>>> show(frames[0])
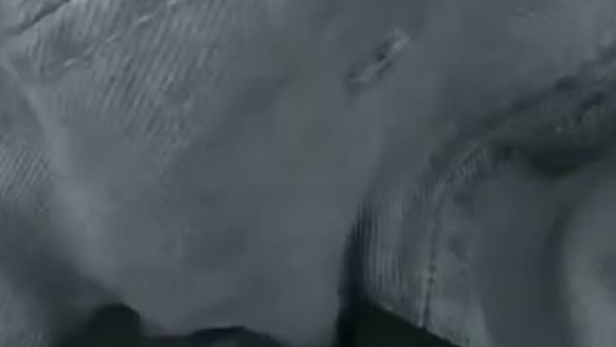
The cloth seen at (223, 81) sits 8.8 cm from the camera.
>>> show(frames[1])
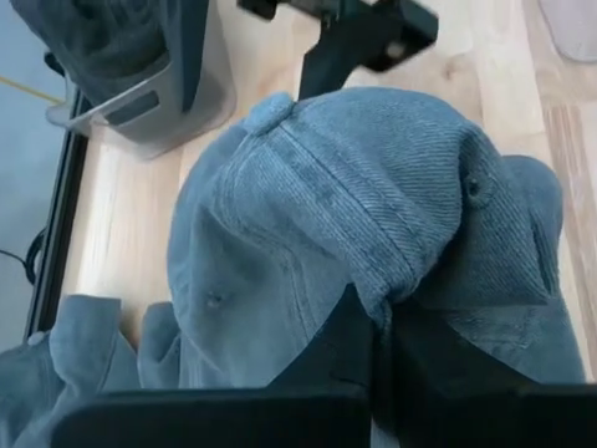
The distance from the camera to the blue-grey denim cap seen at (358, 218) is 8.9 cm.
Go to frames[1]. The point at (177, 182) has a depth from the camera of 48.1 cm.
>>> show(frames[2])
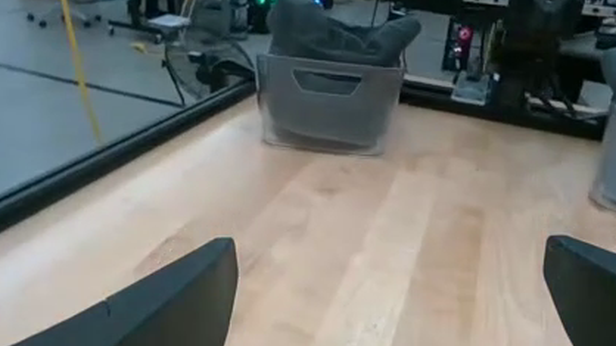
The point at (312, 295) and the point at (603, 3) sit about 42.3 cm from each other.
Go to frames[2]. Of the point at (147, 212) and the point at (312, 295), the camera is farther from the point at (147, 212).
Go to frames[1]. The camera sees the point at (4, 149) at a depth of 227.4 cm.
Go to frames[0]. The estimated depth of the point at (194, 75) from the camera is 8.6 cm.
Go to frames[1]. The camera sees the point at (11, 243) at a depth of 202.1 cm.
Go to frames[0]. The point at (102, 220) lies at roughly 9.1 cm from the camera.
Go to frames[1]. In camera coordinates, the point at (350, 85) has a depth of 42.0 cm.
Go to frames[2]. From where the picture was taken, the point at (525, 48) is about 64.2 cm away.
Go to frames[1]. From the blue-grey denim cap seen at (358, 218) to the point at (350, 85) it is 36.4 cm.
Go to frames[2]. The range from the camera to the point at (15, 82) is 332.5 cm.
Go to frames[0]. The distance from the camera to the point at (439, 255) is 10.7 cm.
